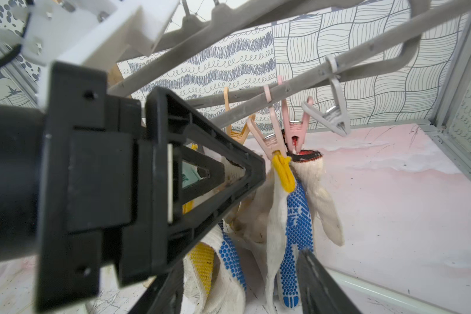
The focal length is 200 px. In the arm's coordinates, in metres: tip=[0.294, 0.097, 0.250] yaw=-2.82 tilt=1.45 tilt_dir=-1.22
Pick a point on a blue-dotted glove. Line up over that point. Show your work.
Blue-dotted glove: at (295, 221)
Spot straight below the gripper: below the image
Offset right in the image ~ 0.041 m
Offset up in the image ~ 0.086 m
Image right, in the arm's axes = (cos(yaw), sin(yaw)) = (cos(-2.82), sin(-2.82)) = (-0.949, -0.316)
Image up, in the arm's axes = (-sin(yaw), cos(yaw)) = (0.316, -0.949)
Move = offset right * image right + offset up * image up = 0.041 * (-0.949, -0.316) + 0.086 * (0.316, -0.949) = (-0.012, -0.095) m
Target = tip + move = (0.294, 0.097) + (-0.012, -0.095) = (0.282, 0.002) m
Distance to move = sqrt((-0.012)**2 + (-0.095)**2) = 0.096 m
Lined up before the move (within 0.02 m)? 0.096 >= 0.02, so no
